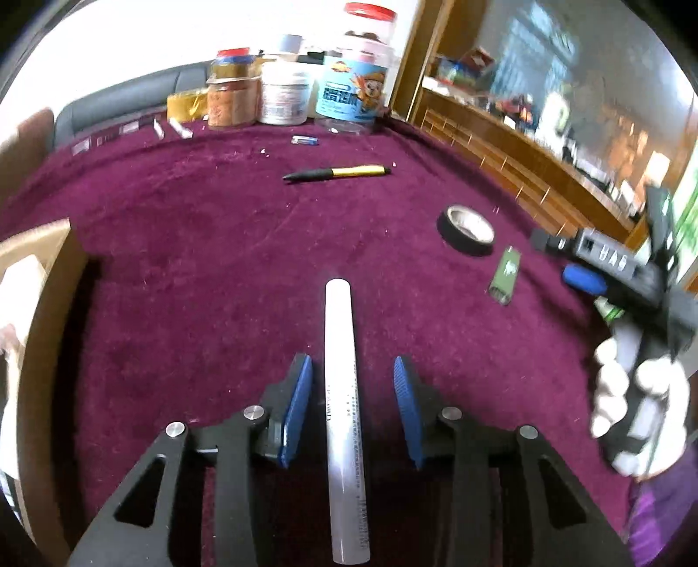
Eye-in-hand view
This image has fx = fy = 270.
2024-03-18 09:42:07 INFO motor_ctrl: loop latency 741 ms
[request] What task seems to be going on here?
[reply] The gripper seems to be lining up to pick up a long white stick-like object from the table.
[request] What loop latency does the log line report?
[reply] 741 ms
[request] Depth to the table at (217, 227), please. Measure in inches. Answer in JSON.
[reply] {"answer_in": 7.0}
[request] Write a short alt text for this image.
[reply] A gripper camera's view of a table covered in dark purple cloth, with small items and jars on it and another gripper at the right.
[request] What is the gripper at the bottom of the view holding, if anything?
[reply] Nothing, its jaws are open
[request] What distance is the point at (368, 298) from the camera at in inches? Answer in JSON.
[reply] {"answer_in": 6.5}
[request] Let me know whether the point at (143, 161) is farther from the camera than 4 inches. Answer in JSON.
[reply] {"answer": true}
